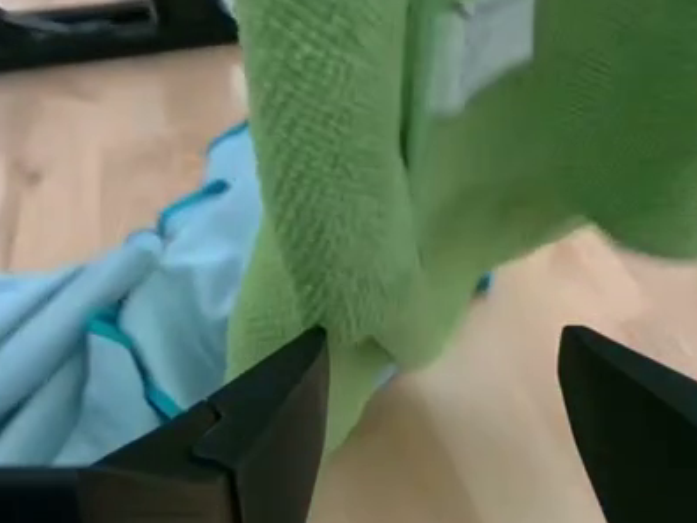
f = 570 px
Q1. The spot at (690, 81) is how far from the camera, in cm? Answer in JSON.
A1. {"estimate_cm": 11.1}

Q2. The spot at (648, 104) is how far from the camera, in cm? Answer in JSON.
A2. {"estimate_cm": 11.7}

Q3. The spot at (421, 411) is how far from the camera, in cm? Answer in JSON.
A3. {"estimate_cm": 26.1}

